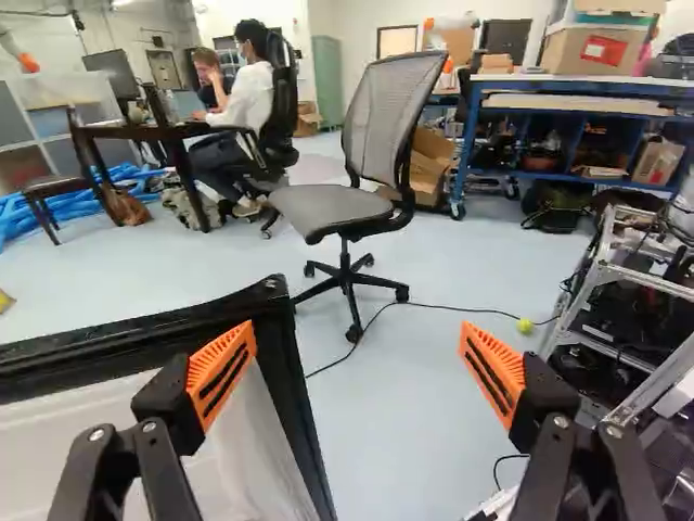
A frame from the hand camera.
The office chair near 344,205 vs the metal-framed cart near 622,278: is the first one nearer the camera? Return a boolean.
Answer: False
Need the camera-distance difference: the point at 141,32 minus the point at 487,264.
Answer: 3.7 m
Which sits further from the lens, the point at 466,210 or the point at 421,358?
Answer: The point at 466,210
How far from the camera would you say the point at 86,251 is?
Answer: 1.9 m
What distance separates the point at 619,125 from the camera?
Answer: 1.8 m
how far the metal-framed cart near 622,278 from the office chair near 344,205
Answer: 0.9 m
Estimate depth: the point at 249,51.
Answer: 1.6 m
